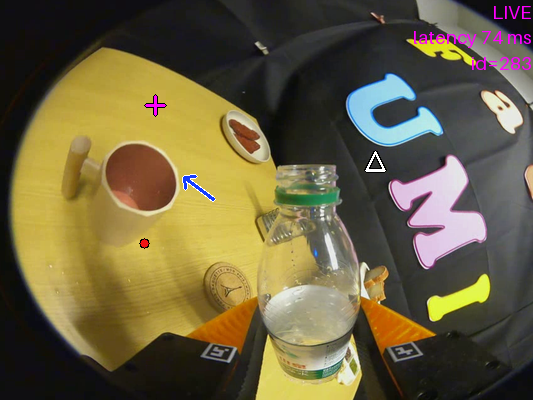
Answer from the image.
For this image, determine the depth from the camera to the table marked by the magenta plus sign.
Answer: Depth: 391 mm.
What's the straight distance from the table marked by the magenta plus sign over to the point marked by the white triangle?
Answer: I'd say 669 mm.
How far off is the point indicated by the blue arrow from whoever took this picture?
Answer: Its depth is about 366 mm.
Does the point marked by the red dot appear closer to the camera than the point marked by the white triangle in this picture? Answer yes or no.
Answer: Yes.
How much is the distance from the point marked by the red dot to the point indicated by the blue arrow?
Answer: Roughly 180 mm.
